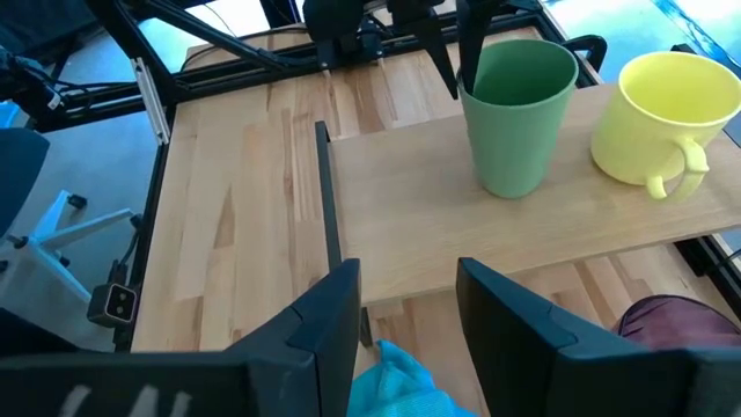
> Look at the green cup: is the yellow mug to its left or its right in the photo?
right
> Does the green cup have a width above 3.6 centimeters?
yes
